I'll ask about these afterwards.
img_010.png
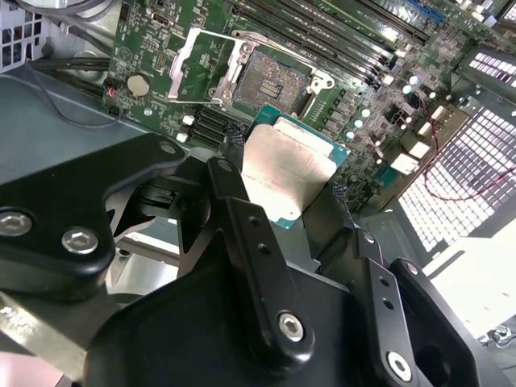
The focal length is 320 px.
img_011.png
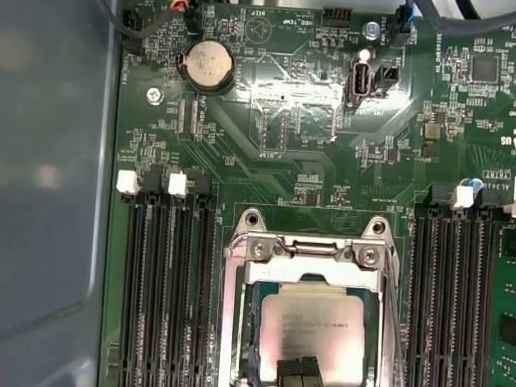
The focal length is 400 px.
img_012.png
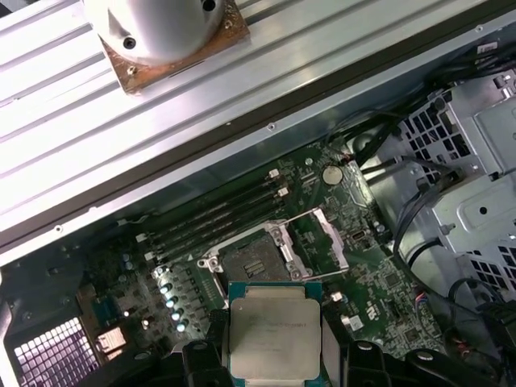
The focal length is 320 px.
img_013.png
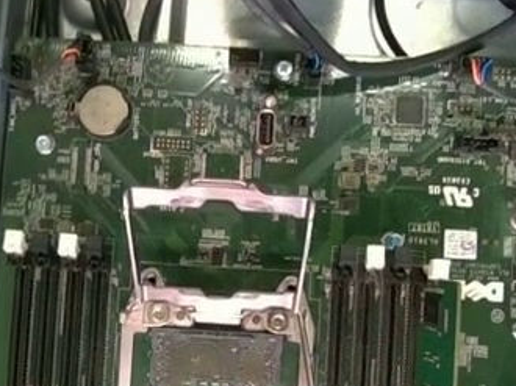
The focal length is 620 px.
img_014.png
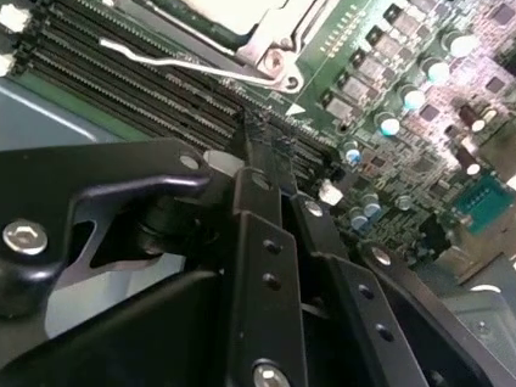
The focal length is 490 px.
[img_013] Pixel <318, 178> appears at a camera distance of 25.0 cm.
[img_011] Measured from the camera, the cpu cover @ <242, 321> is 16.6 cm away.
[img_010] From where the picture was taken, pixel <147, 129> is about 32.7 cm away.
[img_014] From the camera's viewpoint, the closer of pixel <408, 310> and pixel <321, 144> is pixel <408, 310>.
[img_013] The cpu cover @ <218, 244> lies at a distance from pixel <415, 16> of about 13.0 cm.
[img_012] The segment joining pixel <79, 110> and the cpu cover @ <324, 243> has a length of 31.2 cm.
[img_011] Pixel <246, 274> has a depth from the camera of 16.6 cm.
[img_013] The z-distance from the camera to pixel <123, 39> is 26.5 cm.
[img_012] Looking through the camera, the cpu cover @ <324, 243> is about 32.9 cm away.
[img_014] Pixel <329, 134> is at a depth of 21.8 cm.
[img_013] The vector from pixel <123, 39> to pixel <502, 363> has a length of 20.4 cm.
